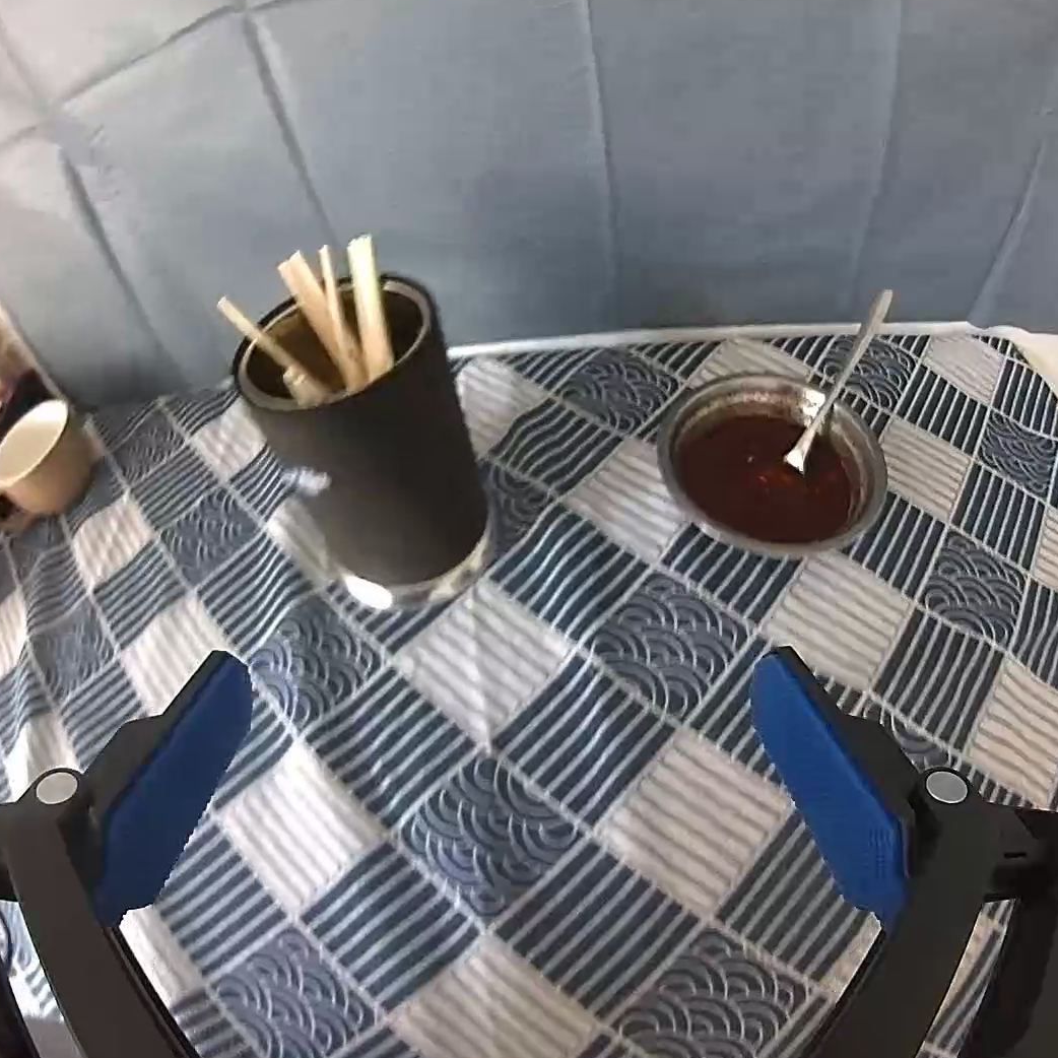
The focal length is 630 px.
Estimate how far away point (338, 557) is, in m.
0.374
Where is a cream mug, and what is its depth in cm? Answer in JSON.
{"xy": [40, 468], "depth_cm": 43.7}
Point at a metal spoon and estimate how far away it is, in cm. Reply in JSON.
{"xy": [880, 303], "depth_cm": 37.4}
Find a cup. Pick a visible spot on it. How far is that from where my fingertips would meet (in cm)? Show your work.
Where the fingertips would meet: at (498, 655), depth ≈ 12.9 cm
Cup: at (384, 468), depth ≈ 29.6 cm
Ahead = object depth - fingertip depth = 29.6 - 12.9 = 16.7 cm
Right of the fingertips ≈ -5.3 cm
Down from the fingertips ≈ -4.3 cm
Total distance = √(ahead² + right² + down²) = √(16.7² + (-5.3)² + (-4.3)²) = 18.0 cm
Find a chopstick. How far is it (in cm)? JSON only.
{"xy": [361, 253], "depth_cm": 31.2}
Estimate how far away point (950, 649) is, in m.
0.290
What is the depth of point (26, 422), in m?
0.480
